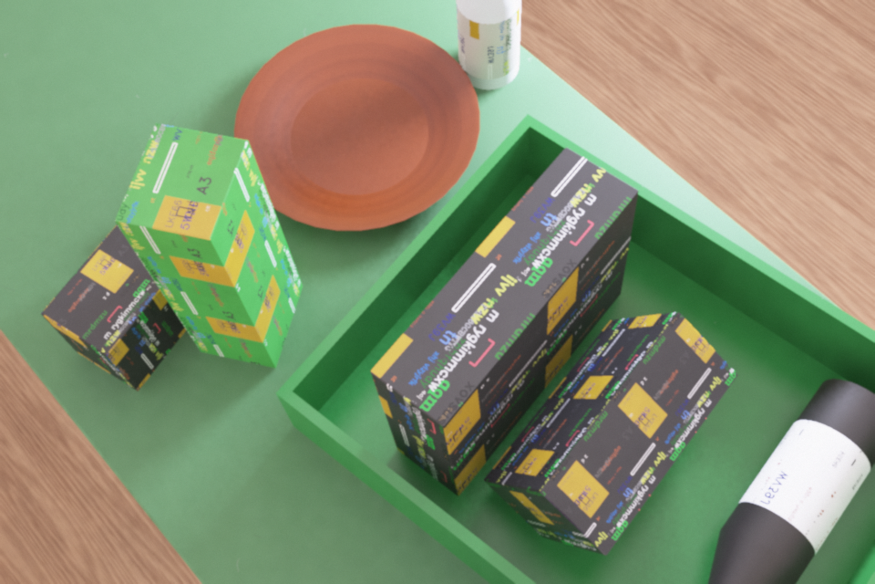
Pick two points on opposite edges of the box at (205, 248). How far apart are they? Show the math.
Real size ~ 10.1 cm
Endpoints: (148, 270), (278, 222)
Size in pixels = sqrt((278 - 148)**2 + (270 - 222)**2) = 139 px
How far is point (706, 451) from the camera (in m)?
0.802
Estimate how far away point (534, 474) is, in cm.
70.7
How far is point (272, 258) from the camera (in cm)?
78.6
